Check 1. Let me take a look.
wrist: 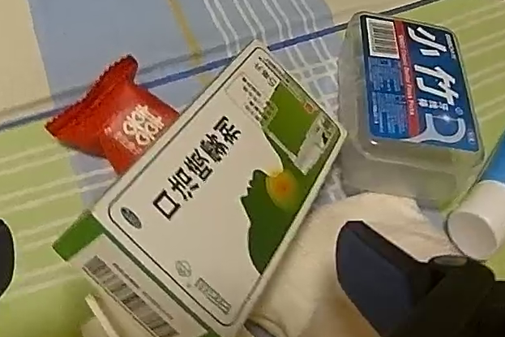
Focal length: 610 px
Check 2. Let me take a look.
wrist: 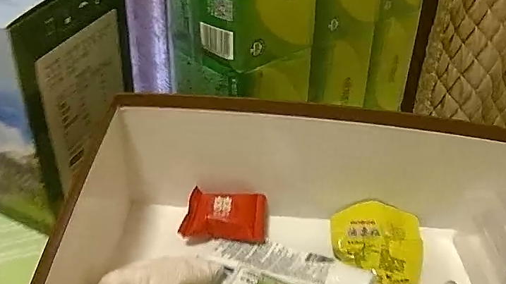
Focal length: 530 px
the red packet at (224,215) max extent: 6.5 centimeters
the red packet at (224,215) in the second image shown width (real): 3.7 centimeters
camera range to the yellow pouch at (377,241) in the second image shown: 40.0 centimeters
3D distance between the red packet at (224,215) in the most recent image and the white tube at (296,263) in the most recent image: 6.9 centimeters
